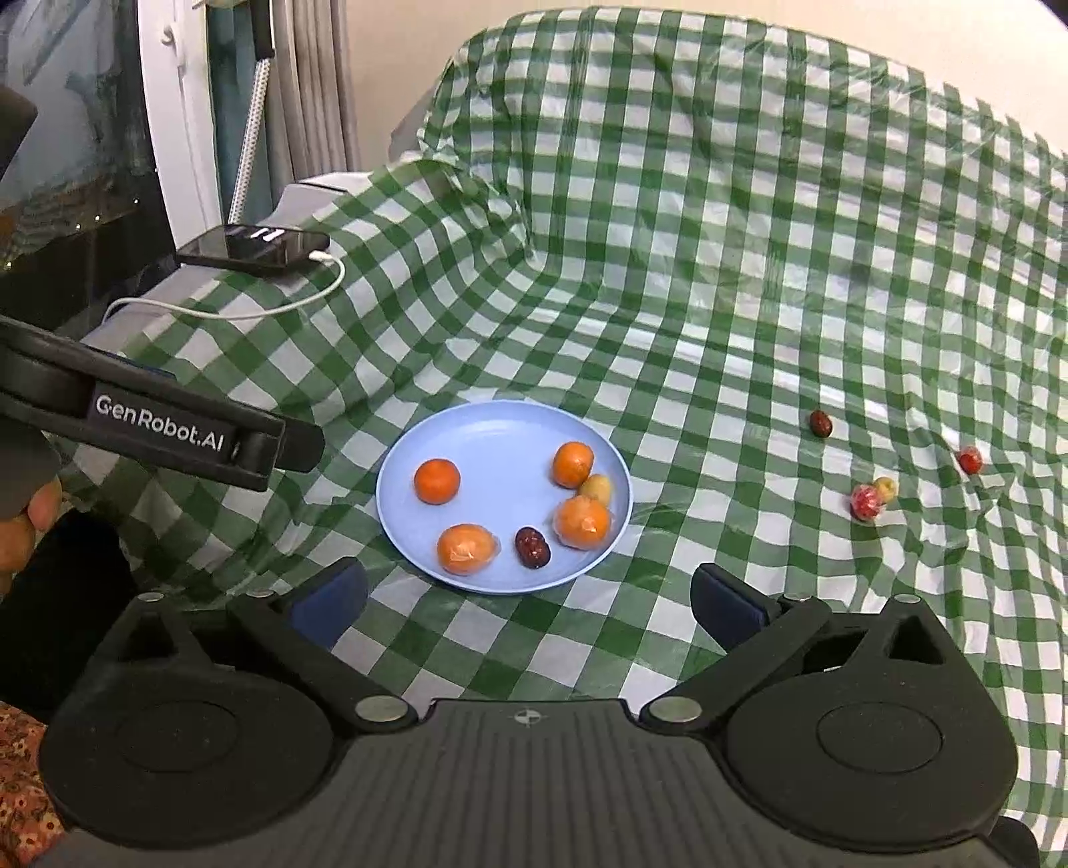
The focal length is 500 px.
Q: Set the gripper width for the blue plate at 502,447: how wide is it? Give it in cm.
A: The blue plate at 502,447: about 19.9cm.
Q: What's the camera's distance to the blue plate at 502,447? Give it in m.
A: It's about 0.445m away.
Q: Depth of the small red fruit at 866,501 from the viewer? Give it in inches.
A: That's 15.0in.
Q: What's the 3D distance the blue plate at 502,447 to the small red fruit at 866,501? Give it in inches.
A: Roughly 13.5in.
